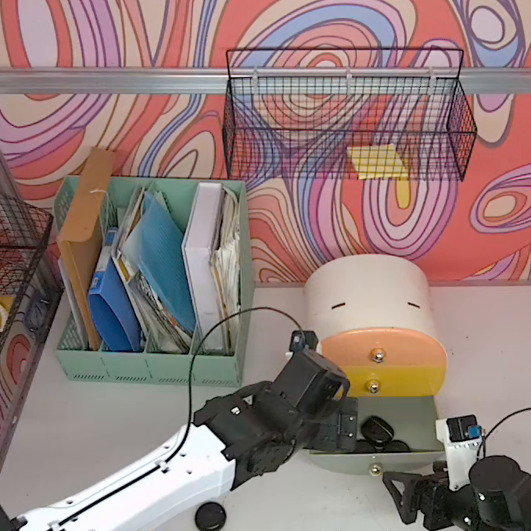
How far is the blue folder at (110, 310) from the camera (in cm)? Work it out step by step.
Endpoints: (96, 268), (125, 353)
Actual size ≈ 15.7 cm
Size in pixels = √((125 - 96)² + (353 - 268)²) = 90 px
Focal length ≈ 570 px
Depth = focal length × actual size / size in pixels = 570 × 15.7 / 90 = 99.4 cm
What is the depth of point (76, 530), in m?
0.446
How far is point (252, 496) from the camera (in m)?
0.921
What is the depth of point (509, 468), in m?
0.637
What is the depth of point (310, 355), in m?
0.606
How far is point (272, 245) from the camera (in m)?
1.194
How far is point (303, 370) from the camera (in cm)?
60.2
